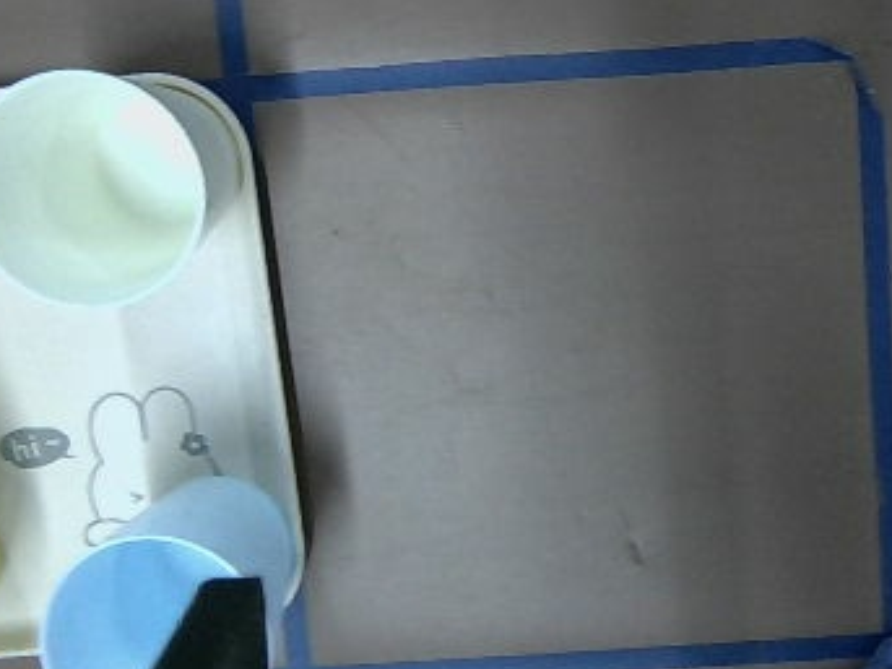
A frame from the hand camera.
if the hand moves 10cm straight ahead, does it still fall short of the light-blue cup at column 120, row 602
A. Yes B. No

A. Yes

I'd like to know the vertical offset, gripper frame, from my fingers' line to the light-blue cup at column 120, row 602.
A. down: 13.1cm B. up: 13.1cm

A. down: 13.1cm

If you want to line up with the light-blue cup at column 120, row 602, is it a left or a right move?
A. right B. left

B. left

